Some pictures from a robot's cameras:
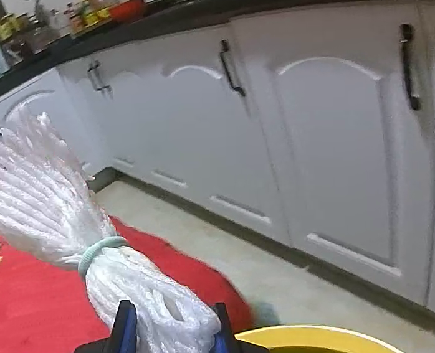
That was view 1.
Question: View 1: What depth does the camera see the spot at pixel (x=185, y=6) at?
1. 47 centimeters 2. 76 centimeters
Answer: 2. 76 centimeters

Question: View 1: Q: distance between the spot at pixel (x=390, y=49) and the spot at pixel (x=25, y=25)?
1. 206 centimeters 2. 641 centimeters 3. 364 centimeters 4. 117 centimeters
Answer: 1. 206 centimeters

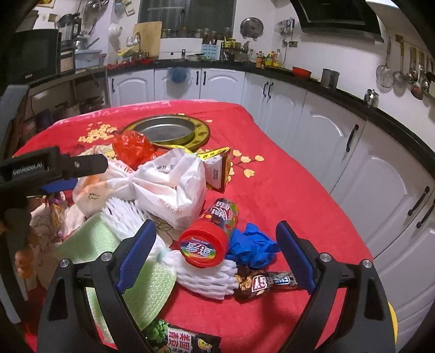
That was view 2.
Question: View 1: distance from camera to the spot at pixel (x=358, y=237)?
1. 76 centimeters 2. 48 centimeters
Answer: 1. 76 centimeters

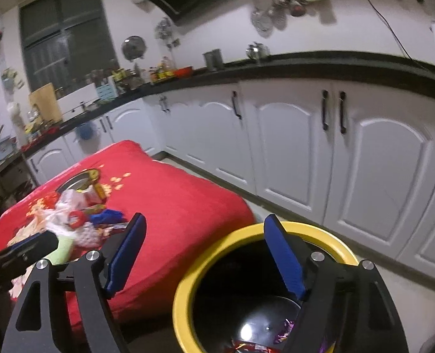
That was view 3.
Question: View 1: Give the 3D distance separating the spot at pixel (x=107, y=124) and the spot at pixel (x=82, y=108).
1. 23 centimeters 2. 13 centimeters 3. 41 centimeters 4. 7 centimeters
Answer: 1. 23 centimeters

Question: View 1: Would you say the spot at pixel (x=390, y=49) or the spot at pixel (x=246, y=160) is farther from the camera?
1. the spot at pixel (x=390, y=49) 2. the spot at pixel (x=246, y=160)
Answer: 2. the spot at pixel (x=246, y=160)

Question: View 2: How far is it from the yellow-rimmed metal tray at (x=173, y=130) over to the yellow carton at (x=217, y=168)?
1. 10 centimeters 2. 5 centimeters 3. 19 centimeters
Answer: 3. 19 centimeters

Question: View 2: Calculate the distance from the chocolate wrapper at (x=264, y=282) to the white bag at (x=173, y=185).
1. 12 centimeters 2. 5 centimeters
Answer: 1. 12 centimeters

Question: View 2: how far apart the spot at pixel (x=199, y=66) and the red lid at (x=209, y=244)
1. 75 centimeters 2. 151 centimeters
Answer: 2. 151 centimeters

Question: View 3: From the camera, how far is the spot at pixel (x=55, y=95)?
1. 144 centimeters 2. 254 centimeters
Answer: 1. 144 centimeters

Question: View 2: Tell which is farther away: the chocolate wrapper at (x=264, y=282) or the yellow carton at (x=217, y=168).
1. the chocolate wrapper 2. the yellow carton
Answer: 2. the yellow carton

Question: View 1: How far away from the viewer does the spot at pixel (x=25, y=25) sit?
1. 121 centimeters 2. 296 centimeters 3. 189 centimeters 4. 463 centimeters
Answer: 3. 189 centimeters

